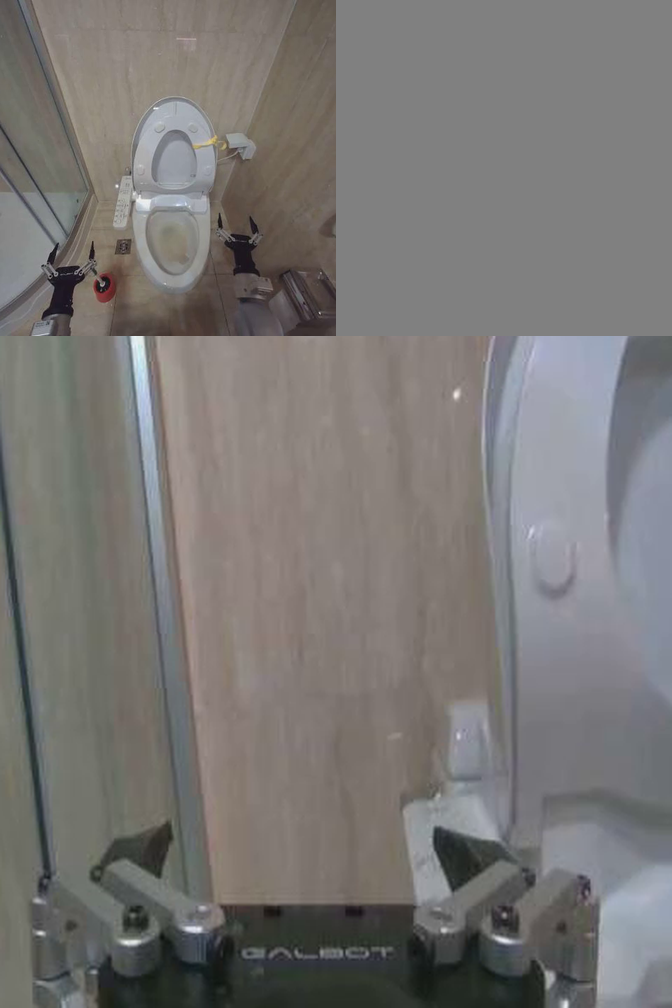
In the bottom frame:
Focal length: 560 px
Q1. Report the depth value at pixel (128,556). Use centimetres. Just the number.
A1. 78.7

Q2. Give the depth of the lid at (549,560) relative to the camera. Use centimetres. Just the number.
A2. 48.2

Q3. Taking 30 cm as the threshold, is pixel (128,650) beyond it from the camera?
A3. Yes

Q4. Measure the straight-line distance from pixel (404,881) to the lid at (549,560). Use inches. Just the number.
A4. 18.8

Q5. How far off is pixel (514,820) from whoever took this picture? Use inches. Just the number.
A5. 20.6

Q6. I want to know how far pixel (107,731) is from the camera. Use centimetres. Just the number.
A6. 67.4

